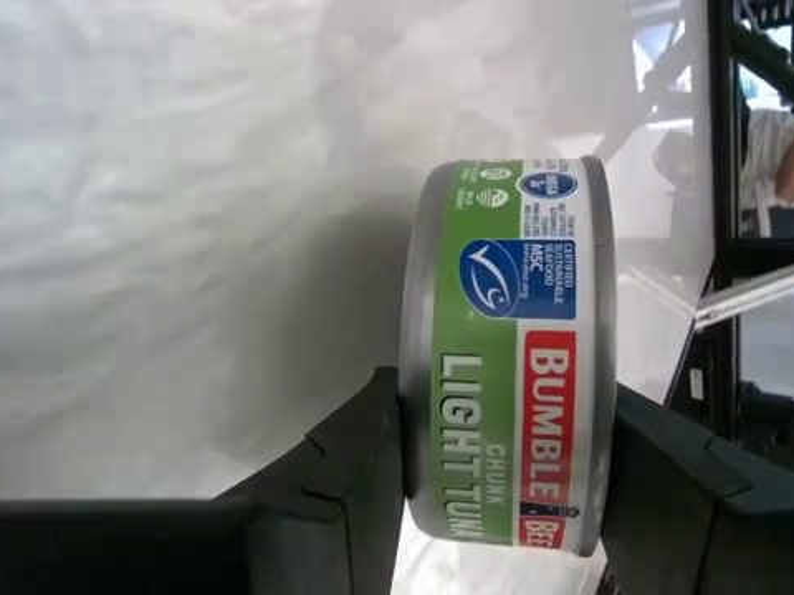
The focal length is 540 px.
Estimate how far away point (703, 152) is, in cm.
50.2
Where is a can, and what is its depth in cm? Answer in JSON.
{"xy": [508, 380], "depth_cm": 8.0}
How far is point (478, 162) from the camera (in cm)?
10.2
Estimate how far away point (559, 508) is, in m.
0.085
